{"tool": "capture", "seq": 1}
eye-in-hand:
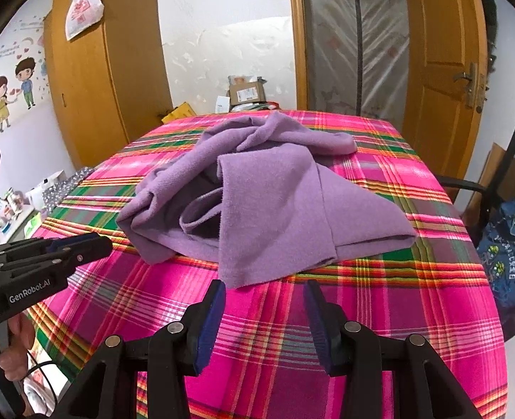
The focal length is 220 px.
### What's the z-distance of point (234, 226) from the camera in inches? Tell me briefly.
I'd say 6.4 inches.

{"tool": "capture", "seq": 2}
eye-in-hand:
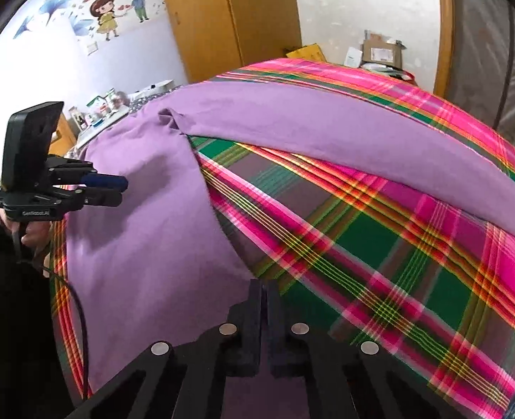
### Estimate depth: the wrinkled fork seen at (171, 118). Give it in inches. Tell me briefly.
I'd say 11.9 inches.

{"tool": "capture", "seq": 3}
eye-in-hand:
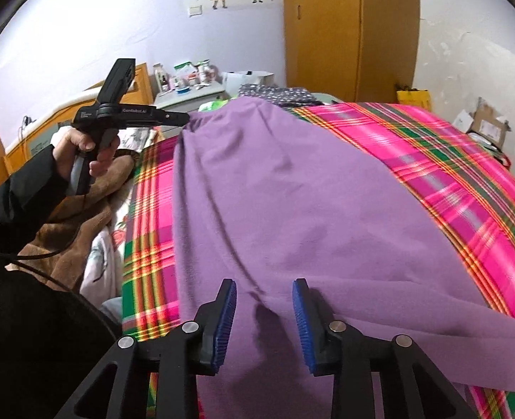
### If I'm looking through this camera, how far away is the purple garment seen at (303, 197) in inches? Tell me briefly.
Around 8.2 inches.

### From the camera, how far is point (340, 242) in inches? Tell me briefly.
It's about 6.4 inches away.

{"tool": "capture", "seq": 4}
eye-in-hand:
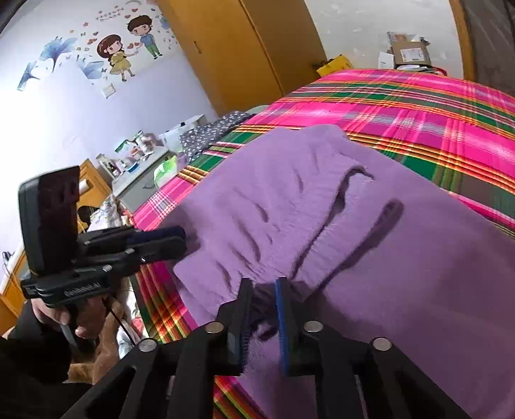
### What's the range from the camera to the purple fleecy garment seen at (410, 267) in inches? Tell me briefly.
It's roughly 4.1 inches from the lens.

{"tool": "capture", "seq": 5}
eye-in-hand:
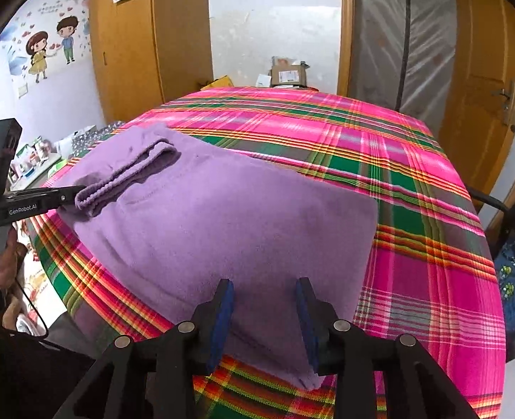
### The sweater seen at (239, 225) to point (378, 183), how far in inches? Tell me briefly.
About 6.7 inches apart.

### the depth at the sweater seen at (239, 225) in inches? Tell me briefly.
Roughly 6.1 inches from the viewpoint.

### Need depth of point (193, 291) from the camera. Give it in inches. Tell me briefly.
It's roughly 4.9 inches from the lens.

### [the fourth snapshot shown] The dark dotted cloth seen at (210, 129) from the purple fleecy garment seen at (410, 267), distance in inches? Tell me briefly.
Approximately 28.1 inches.

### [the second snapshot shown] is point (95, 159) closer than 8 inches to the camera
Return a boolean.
False

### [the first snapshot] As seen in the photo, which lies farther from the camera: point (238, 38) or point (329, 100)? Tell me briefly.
Point (329, 100), I'd say.

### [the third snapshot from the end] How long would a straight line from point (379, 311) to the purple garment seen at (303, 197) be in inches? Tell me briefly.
Close to 5.0 inches.

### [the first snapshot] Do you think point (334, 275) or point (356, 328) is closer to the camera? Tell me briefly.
point (356, 328)

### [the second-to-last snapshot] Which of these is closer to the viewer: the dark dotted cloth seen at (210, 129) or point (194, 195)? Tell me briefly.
Looks like point (194, 195).

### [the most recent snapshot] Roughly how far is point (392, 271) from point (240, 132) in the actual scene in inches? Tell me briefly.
The distance is about 11.7 inches.

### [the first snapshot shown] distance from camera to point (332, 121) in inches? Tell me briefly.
Point (332, 121) sits about 20.6 inches away.

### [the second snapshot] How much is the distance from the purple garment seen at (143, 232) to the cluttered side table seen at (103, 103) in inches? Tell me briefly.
Just about 62.8 inches.

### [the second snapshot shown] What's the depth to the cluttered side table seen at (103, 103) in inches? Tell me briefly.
I'd say 45.4 inches.

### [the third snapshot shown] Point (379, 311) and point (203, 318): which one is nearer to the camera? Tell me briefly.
Point (203, 318).

